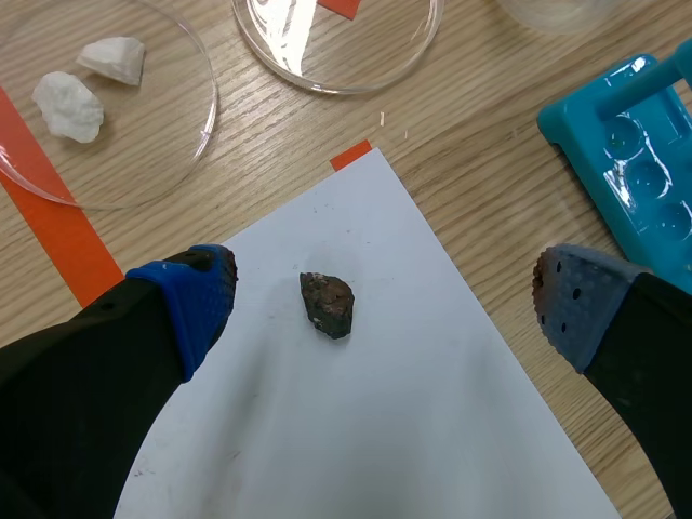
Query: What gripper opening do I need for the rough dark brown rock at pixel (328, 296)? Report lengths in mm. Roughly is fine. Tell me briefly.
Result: Around 19mm, I'd say.
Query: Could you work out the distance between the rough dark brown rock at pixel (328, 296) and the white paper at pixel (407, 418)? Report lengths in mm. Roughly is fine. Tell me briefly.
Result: Straight line: 65mm.
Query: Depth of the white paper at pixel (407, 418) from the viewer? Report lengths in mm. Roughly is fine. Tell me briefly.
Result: 179mm, roughly.
